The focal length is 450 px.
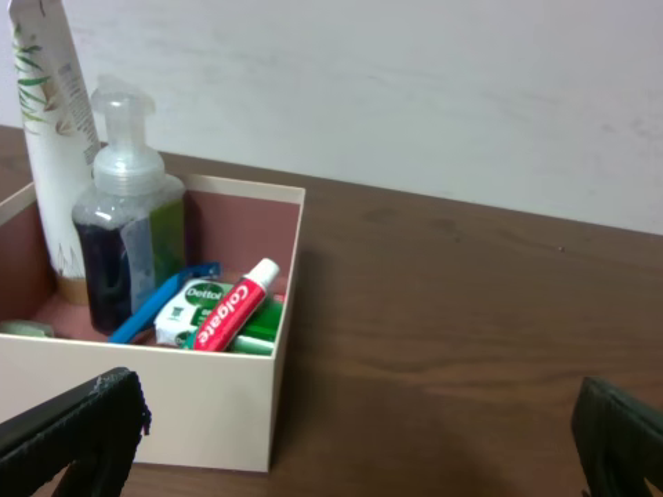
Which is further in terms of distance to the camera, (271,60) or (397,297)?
(271,60)

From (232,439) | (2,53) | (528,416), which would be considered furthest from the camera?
(2,53)

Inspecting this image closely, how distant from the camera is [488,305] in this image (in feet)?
1.35

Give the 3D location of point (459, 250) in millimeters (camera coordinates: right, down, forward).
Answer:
(142, 2, 491)

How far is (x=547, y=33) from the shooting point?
48.8 centimetres

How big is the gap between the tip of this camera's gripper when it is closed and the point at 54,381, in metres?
0.17

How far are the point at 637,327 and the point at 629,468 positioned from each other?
0.41 meters

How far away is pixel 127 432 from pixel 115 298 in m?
0.24

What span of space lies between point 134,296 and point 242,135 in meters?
0.34

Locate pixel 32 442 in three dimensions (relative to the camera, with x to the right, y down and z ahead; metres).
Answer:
(-0.044, 0.029, 0.068)

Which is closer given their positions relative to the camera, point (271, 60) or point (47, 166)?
point (47, 166)

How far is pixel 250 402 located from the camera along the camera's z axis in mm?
215

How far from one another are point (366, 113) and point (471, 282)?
0.837 ft

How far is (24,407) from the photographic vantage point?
219 mm

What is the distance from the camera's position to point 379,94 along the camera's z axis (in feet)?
1.80

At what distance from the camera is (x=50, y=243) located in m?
0.32

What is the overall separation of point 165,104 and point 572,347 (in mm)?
547

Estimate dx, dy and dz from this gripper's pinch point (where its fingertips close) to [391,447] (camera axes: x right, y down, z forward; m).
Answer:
(0.033, 0.088, 0.179)

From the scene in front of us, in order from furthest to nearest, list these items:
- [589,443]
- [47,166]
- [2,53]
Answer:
[2,53]
[47,166]
[589,443]

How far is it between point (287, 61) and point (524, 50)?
0.28 m

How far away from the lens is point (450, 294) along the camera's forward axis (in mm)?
417

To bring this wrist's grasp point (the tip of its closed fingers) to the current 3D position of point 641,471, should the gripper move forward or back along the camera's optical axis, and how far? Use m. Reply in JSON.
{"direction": "back", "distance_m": 0.024}

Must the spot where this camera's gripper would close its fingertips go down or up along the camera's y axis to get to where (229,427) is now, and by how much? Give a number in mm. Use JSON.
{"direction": "down", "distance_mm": 55}

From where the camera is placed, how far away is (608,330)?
0.40 metres

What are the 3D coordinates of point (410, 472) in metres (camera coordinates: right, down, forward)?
(0.047, 0.132, 0.261)

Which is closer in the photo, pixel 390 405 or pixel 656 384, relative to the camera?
pixel 390 405

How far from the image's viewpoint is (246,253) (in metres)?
0.38
